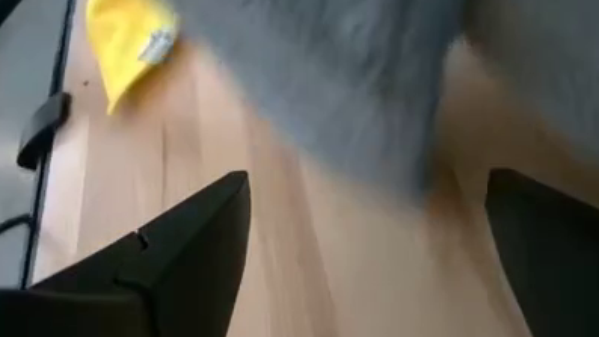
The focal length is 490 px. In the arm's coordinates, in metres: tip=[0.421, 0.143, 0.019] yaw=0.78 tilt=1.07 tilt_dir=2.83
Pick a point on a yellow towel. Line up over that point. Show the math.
Yellow towel: at (132, 21)
Going straight down, the gripper lands at: (430, 219)
Offset right in the picture ≈ -0.163 m
Offset up in the picture ≈ 0.143 m
Picture right, in the arm's axes = (cos(yaw), sin(yaw)) = (cos(0.78), sin(0.78)) = (0.711, 0.703)
Picture up, in the arm's axes = (-sin(yaw), cos(yaw)) = (-0.703, 0.711)
Move = offset right · picture right + offset up · picture up = -0.163 · (0.711, 0.703) + 0.143 · (-0.703, 0.711) = (-0.216, -0.013) m
Goal = tip + move = (0.421, 0.143) + (-0.216, -0.013) = (0.205, 0.130) m
Distance to move = √((-0.216)² + (-0.013)²) = 0.216 m
Lined up already (within 0.02 m)? 0.216 ≥ 0.02, so no
